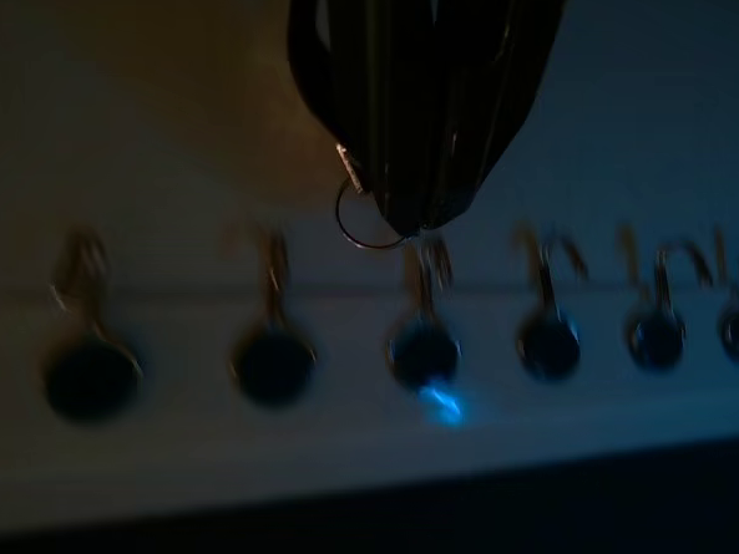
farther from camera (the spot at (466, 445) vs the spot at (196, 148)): spot at (466, 445)
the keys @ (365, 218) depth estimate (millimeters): 137
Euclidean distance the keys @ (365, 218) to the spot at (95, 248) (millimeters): 67
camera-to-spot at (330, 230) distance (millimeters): 134
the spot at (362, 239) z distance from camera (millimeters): 136
